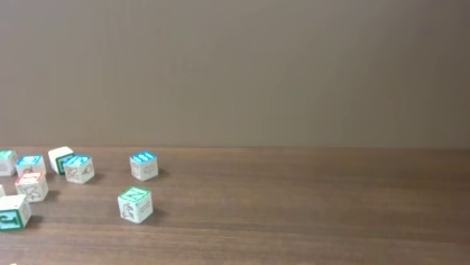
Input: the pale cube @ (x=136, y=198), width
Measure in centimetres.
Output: My estimate is 4.0cm.
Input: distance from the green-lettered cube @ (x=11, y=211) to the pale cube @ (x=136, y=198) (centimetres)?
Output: approx 14.4cm
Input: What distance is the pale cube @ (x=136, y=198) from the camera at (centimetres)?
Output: Close to 42.9cm.
